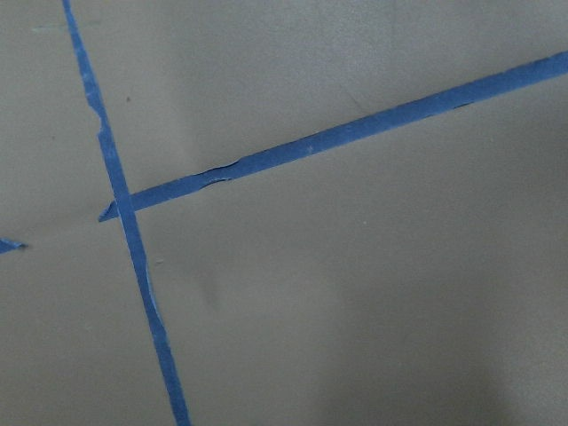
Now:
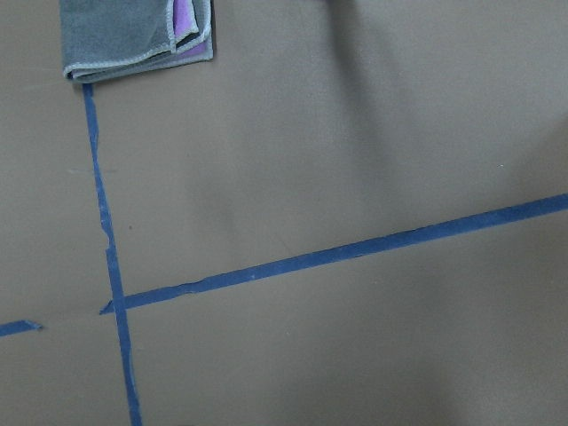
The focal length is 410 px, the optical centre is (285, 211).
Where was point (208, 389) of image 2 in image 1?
[257, 305]
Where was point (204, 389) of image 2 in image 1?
[252, 305]
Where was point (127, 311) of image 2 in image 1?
[136, 213]
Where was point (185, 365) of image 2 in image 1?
[223, 277]
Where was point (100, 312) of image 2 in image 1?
[100, 219]
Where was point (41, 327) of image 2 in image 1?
[22, 245]
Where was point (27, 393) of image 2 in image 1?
[18, 330]
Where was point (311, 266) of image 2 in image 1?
[394, 127]
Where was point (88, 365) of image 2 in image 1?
[92, 288]
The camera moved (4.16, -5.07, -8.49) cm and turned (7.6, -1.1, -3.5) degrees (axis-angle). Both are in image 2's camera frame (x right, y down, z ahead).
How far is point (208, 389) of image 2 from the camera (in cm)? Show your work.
Match in image 1: (257, 305)
Lens distortion: small
With the camera's turn undone = (257, 305) rotated by (-7.6, 1.1, 3.5) degrees = (256, 362)
Disparity in x = 256 - 208 = 48 px
Pixels from centre = 256 - 285 = -29 px
Depth = (focal length * move right - pixels from centre * move ahead) / disparity = (410 * 4.16 - (-29) * (-8.49)) / 48 = (1705.6 - 246.21) / 48 = 1459.39 / 48 = 30.4 cm
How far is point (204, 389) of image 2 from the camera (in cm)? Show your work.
Match in image 1: (252, 305)
Lens distortion: small
With the camera's turn undone = (252, 305) rotated by (-7.6, 1.1, 3.5) degrees = (251, 362)
Disparity in x = 251 - 204 = 47 px
Pixels from centre = 251 - 285 = -34 px
Depth = (focal length * move right - pixels from centre * move ahead) / disparity = (410 * 4.16 - (-34) * (-8.49)) / 47 = (1705.6 - 288.66) / 47 = 1416.94 / 47 = 30.1 cm
